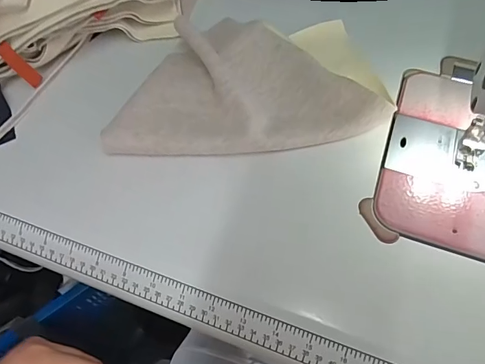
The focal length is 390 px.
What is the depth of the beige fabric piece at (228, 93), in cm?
36.3
